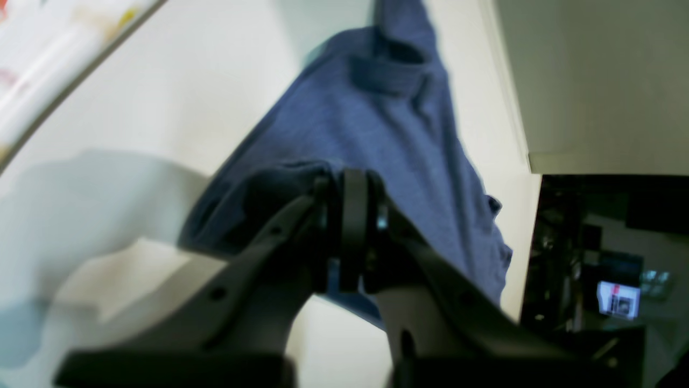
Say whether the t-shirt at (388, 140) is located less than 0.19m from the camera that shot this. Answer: No
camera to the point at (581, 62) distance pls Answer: 0.507m
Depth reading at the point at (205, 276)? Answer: 0.181m
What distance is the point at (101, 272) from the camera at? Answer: 0.145m
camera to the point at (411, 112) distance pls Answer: 0.313m
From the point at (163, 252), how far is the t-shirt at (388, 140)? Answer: 0.208m
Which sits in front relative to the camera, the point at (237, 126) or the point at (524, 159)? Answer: The point at (237, 126)
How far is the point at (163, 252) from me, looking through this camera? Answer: 0.165m
